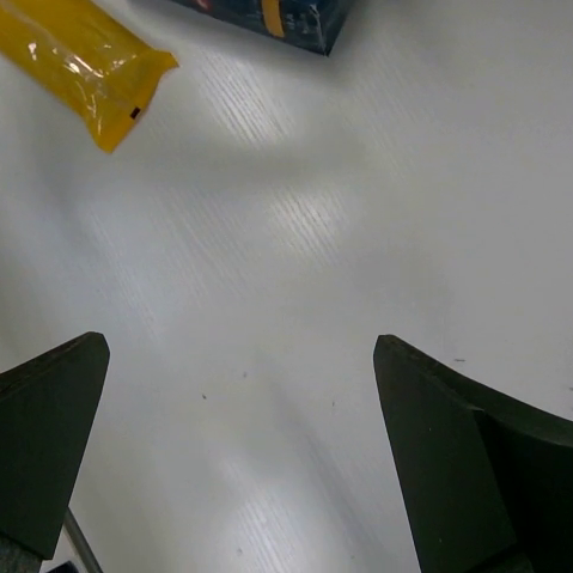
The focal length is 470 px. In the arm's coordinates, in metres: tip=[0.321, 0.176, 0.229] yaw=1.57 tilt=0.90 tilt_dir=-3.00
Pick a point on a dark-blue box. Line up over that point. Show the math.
Dark-blue box: pixel (309, 24)
Going straight down, the gripper lands at: (301, 313)
Offset right in the picture ≈ 0.009 m
Offset up in the picture ≈ 0.200 m
Picture right, in the arm's axes = (cos(yaw), sin(yaw)) = (cos(1.57), sin(1.57)) = (0.001, 1.000)
Picture up, in the arm's axes = (-sin(yaw), cos(yaw)) = (-1.000, 0.001)
Move = offset right * picture right + offset up * picture up = 0.009 * (0.001, 1.000) + 0.200 * (-1.000, 0.001) = (-0.200, 0.009) m
New position = tip + move = (0.321, 0.176) + (-0.200, 0.009) = (0.121, 0.185) m
Distance to move = sqrt((-0.200)^2 + 0.009^2) = 0.200 m
Lined up already (within 0.02 m)? 0.200 >= 0.02, so no
